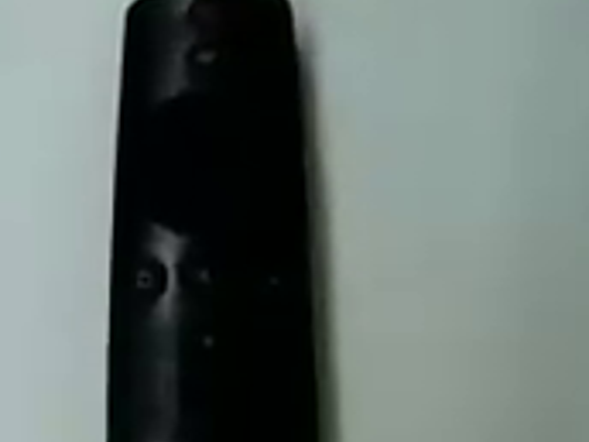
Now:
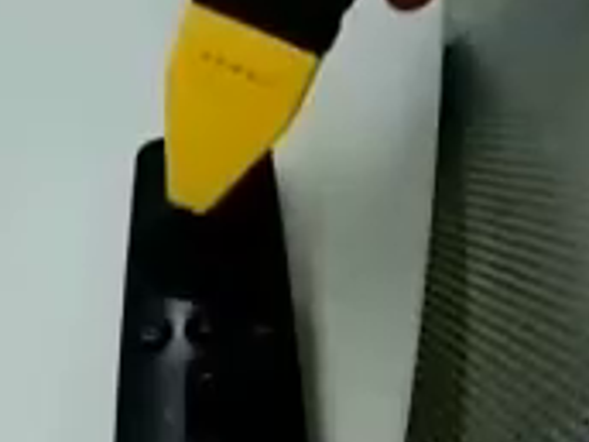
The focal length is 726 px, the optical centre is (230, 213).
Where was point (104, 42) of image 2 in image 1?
out of view
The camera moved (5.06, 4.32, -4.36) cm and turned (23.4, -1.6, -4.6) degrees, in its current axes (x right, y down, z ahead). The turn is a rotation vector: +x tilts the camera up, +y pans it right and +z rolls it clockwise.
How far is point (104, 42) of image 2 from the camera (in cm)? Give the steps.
Match in image 1: out of view, so can't triangulate
Depth ≈ 26.1 cm
